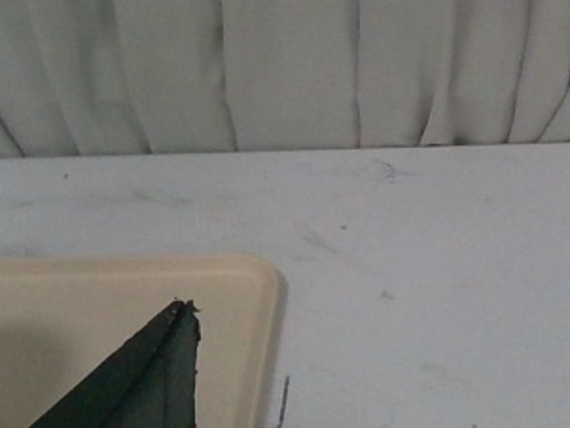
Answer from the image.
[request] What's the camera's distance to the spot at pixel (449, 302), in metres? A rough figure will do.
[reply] 0.47 metres
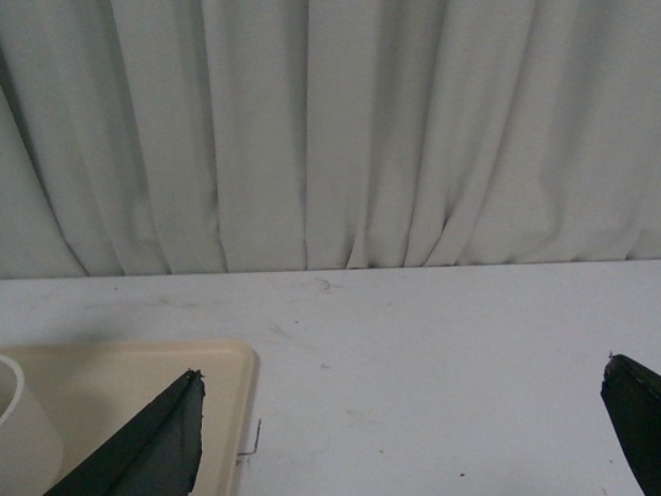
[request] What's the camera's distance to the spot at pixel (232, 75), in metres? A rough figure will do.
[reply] 0.47 metres
